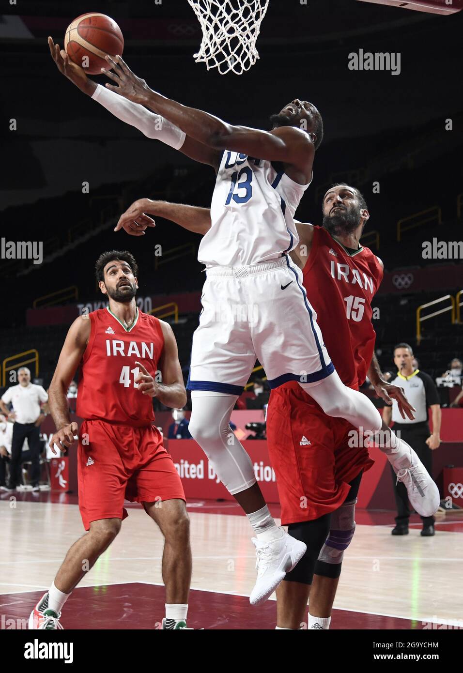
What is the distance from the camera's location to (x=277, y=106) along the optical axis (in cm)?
2562

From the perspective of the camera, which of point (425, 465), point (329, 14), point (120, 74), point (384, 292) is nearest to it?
point (120, 74)

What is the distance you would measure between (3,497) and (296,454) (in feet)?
37.1

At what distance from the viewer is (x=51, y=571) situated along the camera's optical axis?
701 cm

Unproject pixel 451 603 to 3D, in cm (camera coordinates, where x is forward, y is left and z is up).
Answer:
(559, -148, -179)

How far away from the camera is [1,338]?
26703 mm

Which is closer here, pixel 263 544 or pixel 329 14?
pixel 263 544

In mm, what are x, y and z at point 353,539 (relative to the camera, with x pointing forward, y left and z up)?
(8844, -1295, -2154)

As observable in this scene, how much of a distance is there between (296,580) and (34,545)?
5.56m

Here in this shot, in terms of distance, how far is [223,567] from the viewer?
23.5ft

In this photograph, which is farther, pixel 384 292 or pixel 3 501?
pixel 384 292

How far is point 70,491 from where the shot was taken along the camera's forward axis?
15281 mm

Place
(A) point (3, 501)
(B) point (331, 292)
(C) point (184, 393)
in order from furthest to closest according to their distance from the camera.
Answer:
1. (A) point (3, 501)
2. (C) point (184, 393)
3. (B) point (331, 292)

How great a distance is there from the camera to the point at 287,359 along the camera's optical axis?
3.61m

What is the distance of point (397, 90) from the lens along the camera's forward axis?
24.9 m

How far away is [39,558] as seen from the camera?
7.74m

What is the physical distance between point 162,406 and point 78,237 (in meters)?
12.5

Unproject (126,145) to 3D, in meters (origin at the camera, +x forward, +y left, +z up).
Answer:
(28.00, 3.54, 6.43)

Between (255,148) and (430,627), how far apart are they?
297 cm

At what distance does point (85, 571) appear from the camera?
4340 mm
